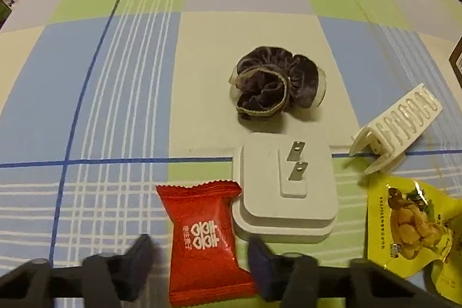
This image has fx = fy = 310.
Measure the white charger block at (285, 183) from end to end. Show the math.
Actual size ≈ 6.3 cm
Endpoints: (284, 242), (286, 136)
Size in pixels = √((286 − 284)² + (242 − 136)²) = 106 px
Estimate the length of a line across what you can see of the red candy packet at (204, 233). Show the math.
Actual size ≈ 6.5 cm
Endpoints: (199, 185), (213, 301)
Size in pixels = √((213 − 199)² + (301 − 185)²) = 117 px
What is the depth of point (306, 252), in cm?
17.8
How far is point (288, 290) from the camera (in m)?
0.079
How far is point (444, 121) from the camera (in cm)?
23.1
